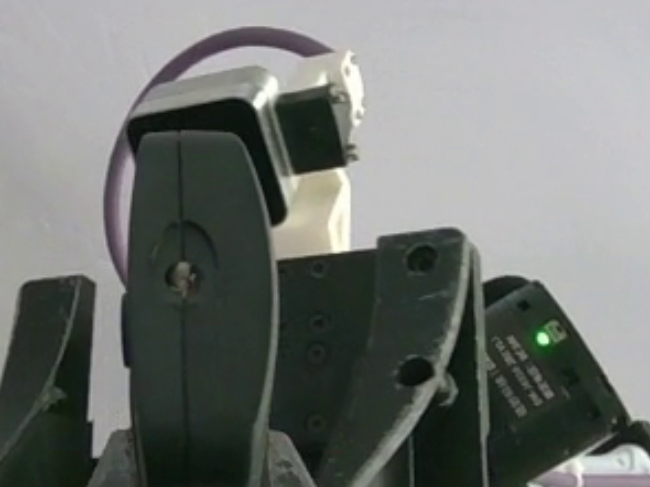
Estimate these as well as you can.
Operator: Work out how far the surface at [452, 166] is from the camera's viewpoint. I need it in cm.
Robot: The depth is 77.9cm.
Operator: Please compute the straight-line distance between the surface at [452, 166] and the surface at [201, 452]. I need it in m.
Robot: Roughly 0.695m.
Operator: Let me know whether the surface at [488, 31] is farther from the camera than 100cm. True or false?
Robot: False.
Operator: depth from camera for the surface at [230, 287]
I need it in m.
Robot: Looks like 0.098m.
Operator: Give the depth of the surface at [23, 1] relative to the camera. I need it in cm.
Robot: Its depth is about 71.4cm.
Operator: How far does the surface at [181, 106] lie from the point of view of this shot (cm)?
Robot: 27.3cm or so.
